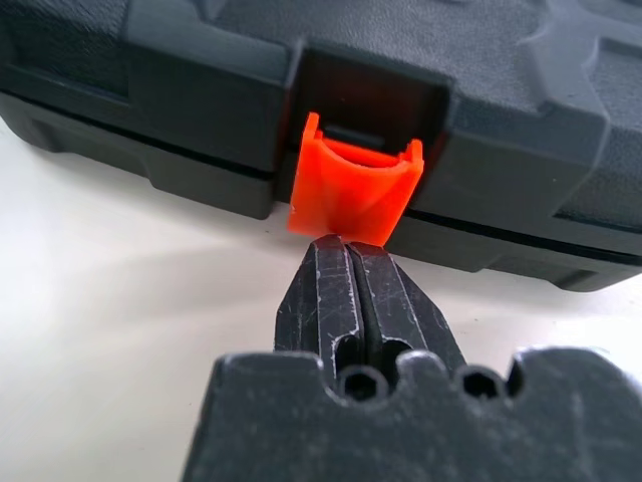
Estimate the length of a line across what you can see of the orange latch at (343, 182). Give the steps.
True span ≈ 2.5 cm
Edge pixels: (296, 170), (408, 199)
Apparent span = √((408 - 296)² + (199 - 170)²) = 116 px
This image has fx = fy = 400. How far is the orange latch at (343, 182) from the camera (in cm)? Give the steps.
Depth = focal length · true span / apparent span = 400 · 2.5 / 116 = 8.6 cm
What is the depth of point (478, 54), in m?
0.086
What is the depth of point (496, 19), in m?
0.093
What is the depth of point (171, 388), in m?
0.101
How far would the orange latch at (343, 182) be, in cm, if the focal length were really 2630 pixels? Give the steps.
Depth = focal length · true span / apparent span = 2630 · 2.5 / 116 = 56.7 cm
